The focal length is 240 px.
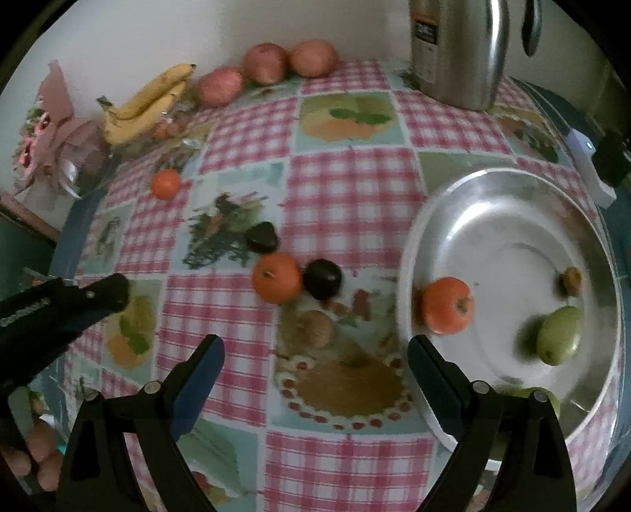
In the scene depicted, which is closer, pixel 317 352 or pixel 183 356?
pixel 317 352

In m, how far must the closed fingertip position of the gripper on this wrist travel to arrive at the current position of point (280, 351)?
0.050

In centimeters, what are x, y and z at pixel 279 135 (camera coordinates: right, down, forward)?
(-3.9, -15.1, 23.8)

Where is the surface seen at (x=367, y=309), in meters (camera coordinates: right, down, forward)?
(0.037, 0.027, 0.163)

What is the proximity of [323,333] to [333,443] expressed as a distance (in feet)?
0.269

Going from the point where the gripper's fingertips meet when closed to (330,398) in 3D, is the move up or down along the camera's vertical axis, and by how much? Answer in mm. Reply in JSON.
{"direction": "down", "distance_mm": 50}

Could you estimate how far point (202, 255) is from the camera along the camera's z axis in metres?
0.210

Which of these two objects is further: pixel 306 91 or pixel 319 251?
pixel 306 91

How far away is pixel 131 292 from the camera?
221 millimetres

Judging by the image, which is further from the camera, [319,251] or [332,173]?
[332,173]

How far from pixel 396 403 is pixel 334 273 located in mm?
98

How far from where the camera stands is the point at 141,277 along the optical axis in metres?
0.222

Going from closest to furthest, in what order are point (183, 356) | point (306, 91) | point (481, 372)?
point (481, 372), point (183, 356), point (306, 91)

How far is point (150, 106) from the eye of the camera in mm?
261

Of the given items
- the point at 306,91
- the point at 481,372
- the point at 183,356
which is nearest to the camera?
the point at 481,372

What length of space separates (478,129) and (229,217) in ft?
0.936

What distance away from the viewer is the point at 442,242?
0.515 ft

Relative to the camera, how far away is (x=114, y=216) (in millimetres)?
282

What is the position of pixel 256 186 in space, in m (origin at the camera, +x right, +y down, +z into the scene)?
(-0.056, -0.082, 0.221)

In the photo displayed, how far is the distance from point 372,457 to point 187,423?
0.129m

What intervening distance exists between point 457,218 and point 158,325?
0.280 meters

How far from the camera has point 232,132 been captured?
0.861 ft

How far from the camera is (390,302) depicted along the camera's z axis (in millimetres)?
161

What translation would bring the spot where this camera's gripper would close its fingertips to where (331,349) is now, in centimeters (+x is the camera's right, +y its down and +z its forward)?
(1.0, 1.8, 3.0)

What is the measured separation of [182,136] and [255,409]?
1.270 feet

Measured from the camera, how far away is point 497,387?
12.1 cm

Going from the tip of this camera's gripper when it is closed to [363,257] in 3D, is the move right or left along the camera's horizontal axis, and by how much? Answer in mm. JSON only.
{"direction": "right", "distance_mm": 35}
